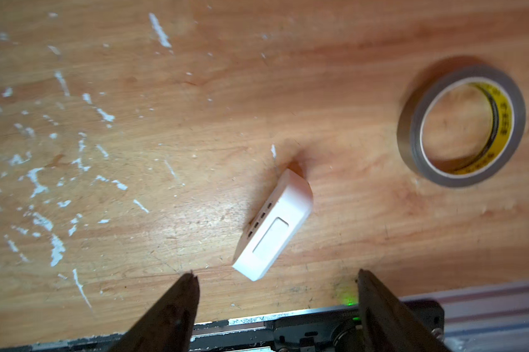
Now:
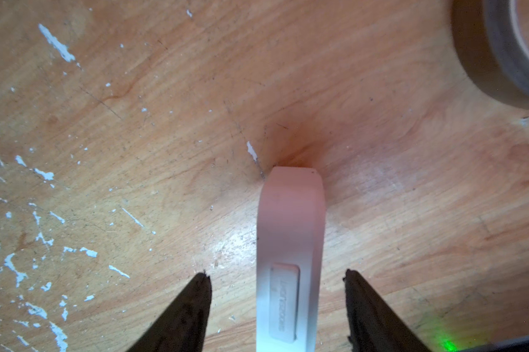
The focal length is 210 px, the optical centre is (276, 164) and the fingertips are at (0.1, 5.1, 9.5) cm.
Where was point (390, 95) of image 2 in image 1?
[360, 146]
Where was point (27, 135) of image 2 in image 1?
[103, 81]
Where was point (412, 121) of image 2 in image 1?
[367, 163]
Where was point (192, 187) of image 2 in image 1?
[225, 161]
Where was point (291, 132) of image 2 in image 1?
[301, 147]
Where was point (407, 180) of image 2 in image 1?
[355, 195]
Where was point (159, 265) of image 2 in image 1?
[178, 209]
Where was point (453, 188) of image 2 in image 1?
[377, 206]
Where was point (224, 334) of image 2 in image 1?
[210, 269]
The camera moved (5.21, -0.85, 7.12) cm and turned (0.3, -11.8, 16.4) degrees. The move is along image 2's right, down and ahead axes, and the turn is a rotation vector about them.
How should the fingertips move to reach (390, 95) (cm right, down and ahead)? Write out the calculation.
Match in image 1: (360, 146)
Lens distortion: small, but non-square pixels can throw off triangulation
Estimated depth: about 11.8 cm
Right of the camera: about 6.4 cm
Down from the camera: about -3.6 cm
From the fingertips = (right, down, depth) - fingertips = (6.4, -3.6, 11.8) - (0.1, 5.1, 9.5) = (6.3, -8.7, 2.3) cm
Is that point where the fingertips would close? no
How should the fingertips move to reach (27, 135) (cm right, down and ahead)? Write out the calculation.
Match in image 1: (103, 81)
Lens distortion: small
Corrected for the turn = (103, 81) rotated by (-0.3, 11.8, -16.4) degrees = (152, 133)
Shift in x = 152 - 27 = 125 px
Pixels from centre = 152 - 276 = -124 px
Depth = (focal length * move right - pixels from centre * move ahead) / shift = (210 * 5.21 - (-124) * 7.12) / 125 = (1094.1 - (-882.88)) / 125 = 1976.98 / 125 = 15.8 cm
Right of the camera: about -18.8 cm
Down from the camera: about -2.0 cm
From the fingertips = (right, down, depth) - fingertips = (-18.8, -2.0, 15.8) - (0.1, 5.1, 9.5) = (-18.9, -7.1, 6.3) cm
Is that point where the fingertips would close? no
